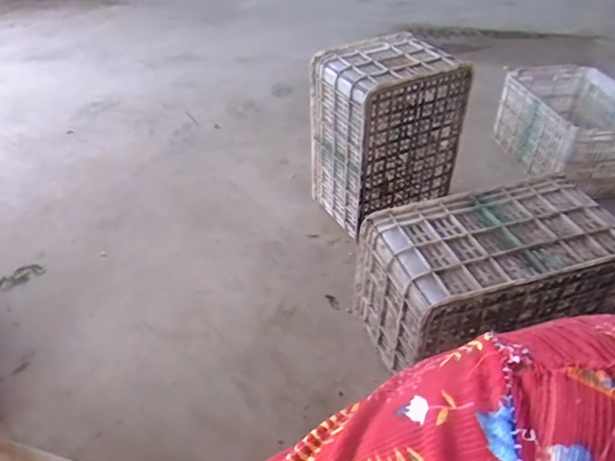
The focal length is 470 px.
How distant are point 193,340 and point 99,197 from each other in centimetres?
86.6

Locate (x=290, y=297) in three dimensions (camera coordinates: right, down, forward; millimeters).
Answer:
(-50, 188, 1314)

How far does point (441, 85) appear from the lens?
3.958ft

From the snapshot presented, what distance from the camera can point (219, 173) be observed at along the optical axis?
1.84 metres

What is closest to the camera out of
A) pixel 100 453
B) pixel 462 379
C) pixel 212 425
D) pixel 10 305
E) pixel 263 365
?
pixel 462 379

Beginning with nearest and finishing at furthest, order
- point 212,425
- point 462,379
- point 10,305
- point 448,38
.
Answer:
point 462,379 < point 212,425 < point 10,305 < point 448,38

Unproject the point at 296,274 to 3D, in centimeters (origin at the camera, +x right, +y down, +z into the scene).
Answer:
(-3.3, 12.9, 135.8)

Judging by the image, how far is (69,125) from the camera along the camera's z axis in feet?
7.10

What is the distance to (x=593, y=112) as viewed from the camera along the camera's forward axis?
70.22 inches

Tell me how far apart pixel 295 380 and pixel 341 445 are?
95.2cm

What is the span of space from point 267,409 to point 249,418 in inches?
1.80

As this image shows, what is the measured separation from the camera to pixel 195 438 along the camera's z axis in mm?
995

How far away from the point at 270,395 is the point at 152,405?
0.27 m

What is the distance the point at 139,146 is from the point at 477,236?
148.0cm

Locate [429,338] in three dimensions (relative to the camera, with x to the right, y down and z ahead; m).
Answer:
(0.228, 0.203, 0.883)

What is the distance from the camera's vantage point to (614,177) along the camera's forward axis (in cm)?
160.7

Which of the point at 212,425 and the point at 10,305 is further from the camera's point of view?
the point at 10,305

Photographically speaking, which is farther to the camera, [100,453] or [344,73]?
[344,73]

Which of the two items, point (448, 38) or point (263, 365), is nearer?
point (263, 365)

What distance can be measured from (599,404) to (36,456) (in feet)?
2.62

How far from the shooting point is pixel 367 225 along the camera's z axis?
102.0 cm

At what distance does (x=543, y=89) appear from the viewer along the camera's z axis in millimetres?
1923

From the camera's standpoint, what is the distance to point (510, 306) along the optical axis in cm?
89.6
